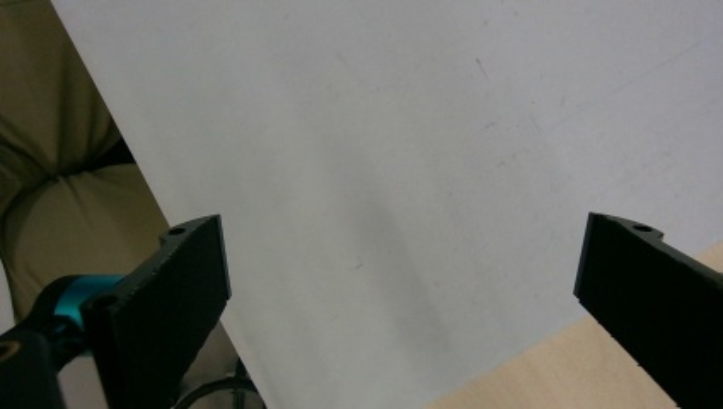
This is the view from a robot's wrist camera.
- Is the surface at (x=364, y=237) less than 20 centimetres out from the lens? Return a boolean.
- False
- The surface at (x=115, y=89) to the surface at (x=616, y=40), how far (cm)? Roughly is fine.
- About 35 centimetres, straight-line.
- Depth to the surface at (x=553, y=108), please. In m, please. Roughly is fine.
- The surface at (x=553, y=108) sits about 0.25 metres away.
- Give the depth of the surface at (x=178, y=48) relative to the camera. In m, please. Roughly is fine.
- It's 0.25 metres away.
